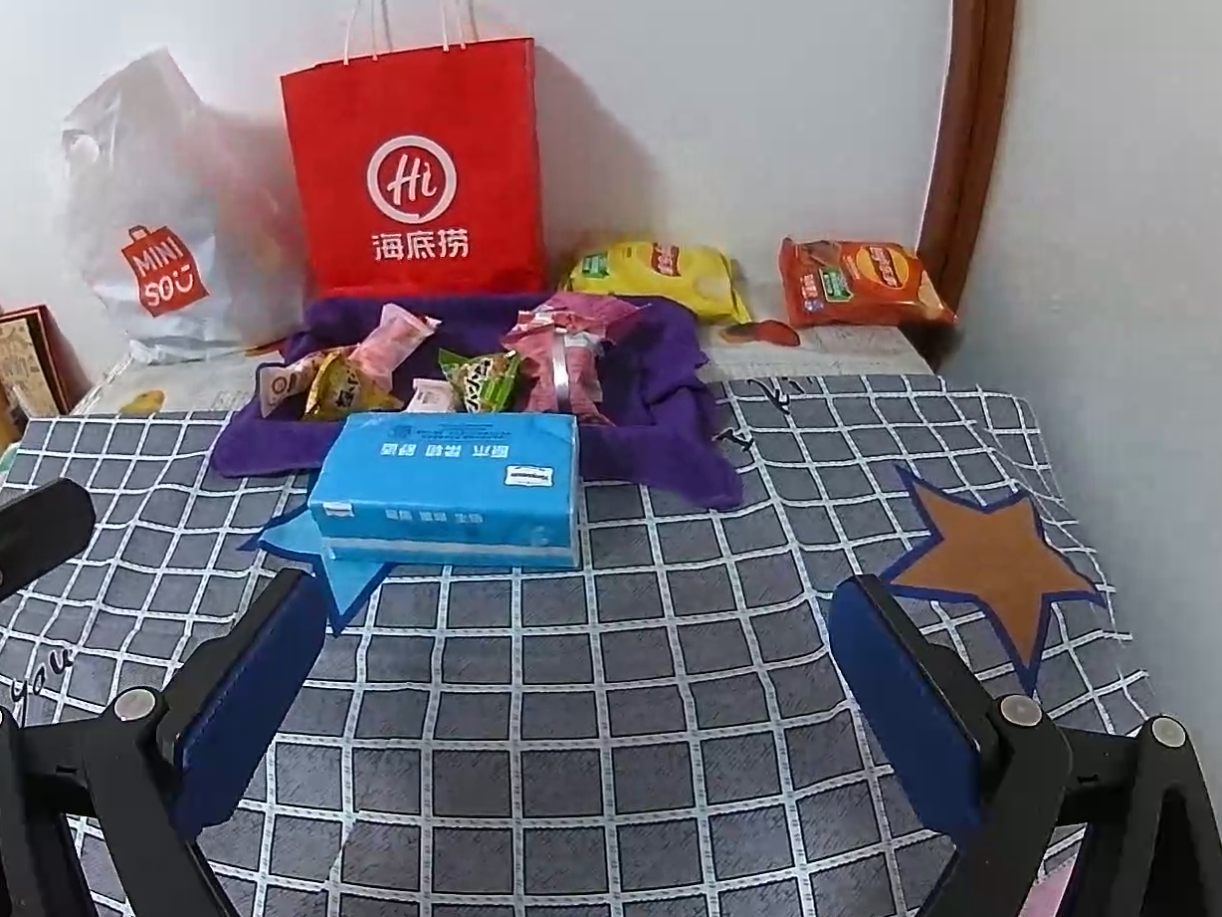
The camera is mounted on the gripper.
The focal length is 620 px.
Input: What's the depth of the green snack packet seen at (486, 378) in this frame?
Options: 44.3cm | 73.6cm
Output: 44.3cm
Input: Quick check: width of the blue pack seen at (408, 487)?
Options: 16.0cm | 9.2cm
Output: 9.2cm
